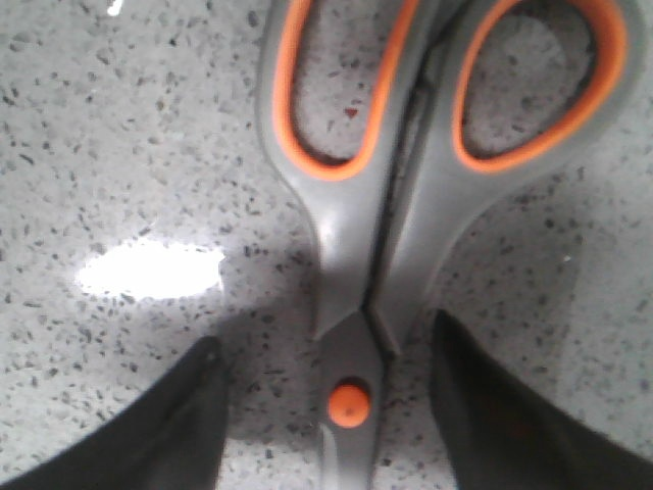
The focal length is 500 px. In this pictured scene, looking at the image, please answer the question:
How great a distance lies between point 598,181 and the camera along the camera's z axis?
0.119m

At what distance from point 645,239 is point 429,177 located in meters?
0.056

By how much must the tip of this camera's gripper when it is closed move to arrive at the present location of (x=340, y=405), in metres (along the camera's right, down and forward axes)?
(0.001, 0.009, 0.004)

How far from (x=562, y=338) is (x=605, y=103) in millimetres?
56

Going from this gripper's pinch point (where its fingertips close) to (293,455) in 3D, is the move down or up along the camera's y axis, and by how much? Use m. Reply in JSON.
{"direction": "down", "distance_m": 0.026}

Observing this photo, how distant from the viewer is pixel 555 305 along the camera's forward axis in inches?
4.89

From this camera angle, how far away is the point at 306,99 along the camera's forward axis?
0.381 feet

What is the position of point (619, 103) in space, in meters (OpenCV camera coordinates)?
(0.063, -0.027, 0.107)

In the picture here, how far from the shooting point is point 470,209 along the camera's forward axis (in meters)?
0.112

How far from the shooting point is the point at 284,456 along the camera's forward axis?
132 millimetres

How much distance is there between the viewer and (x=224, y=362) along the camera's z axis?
0.320 ft

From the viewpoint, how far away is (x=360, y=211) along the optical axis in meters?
0.112

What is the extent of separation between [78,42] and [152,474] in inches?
3.82

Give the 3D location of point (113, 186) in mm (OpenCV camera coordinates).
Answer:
(-50, -11, 122)

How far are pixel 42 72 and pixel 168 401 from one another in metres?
0.083

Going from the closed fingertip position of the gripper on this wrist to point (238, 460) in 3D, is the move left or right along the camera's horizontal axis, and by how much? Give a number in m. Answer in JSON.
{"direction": "left", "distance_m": 0.019}

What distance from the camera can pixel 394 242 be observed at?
114 mm

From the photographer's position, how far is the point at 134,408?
0.268ft

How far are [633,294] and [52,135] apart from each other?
14.5cm

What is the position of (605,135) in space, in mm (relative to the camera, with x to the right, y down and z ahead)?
(65, -23, 117)

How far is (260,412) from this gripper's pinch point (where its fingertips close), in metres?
0.027
